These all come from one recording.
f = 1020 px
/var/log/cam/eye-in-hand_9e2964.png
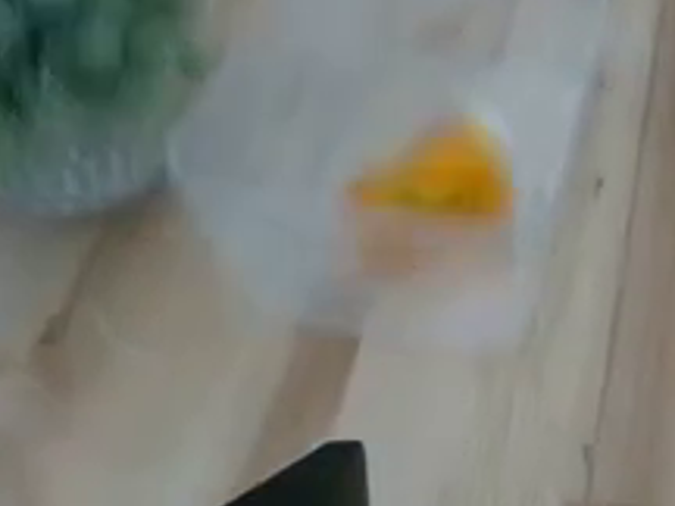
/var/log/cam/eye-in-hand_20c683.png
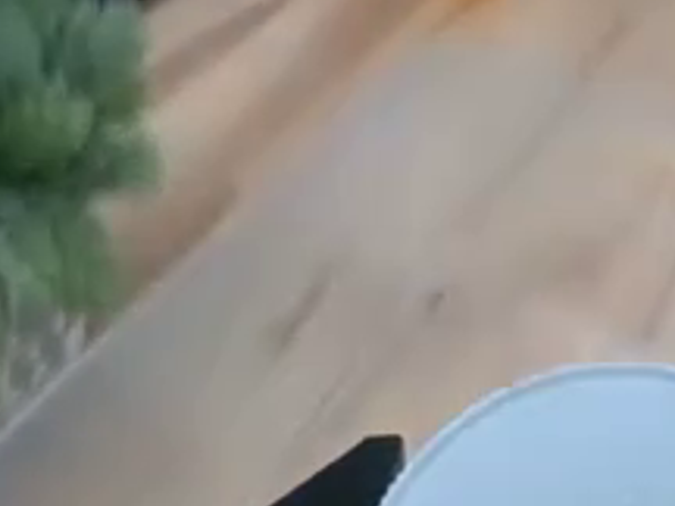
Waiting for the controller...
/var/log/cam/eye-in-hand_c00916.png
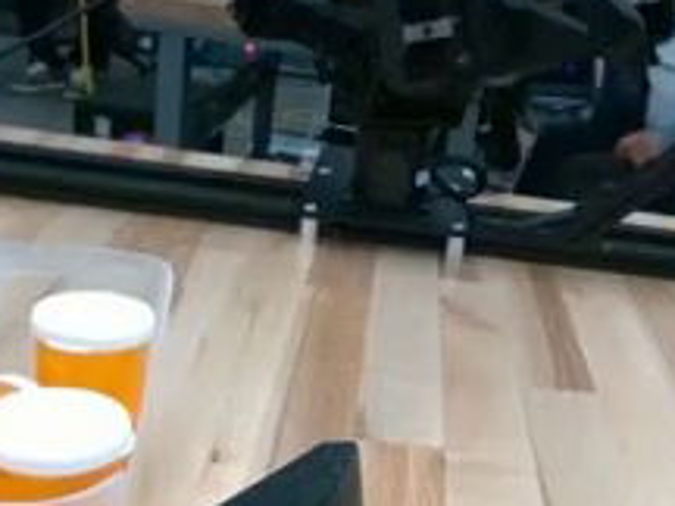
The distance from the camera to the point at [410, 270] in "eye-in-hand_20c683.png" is 0.326m.
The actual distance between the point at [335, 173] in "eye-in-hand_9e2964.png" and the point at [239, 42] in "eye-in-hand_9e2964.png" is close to 0.118m.
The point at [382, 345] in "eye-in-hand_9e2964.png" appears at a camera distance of 0.413m.
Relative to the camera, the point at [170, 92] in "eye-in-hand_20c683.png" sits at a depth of 0.397m.
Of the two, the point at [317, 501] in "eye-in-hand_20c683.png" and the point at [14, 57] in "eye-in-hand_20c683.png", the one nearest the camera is the point at [317, 501] in "eye-in-hand_20c683.png".
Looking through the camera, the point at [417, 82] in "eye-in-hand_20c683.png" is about 0.397m away.
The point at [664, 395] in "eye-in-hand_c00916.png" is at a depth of 0.559m.
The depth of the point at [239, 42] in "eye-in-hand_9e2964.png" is 0.560m.
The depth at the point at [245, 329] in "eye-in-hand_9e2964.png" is 0.428m.
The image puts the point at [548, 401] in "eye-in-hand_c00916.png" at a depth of 0.542m.
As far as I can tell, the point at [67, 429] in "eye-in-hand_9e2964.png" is 0.409m from the camera.
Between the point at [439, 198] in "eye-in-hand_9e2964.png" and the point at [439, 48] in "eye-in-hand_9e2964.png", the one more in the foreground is the point at [439, 198] in "eye-in-hand_9e2964.png".
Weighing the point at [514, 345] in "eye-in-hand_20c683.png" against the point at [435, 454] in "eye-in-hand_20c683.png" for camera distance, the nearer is the point at [435, 454] in "eye-in-hand_20c683.png".
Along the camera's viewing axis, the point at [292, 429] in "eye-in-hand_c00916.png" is 0.491m out.
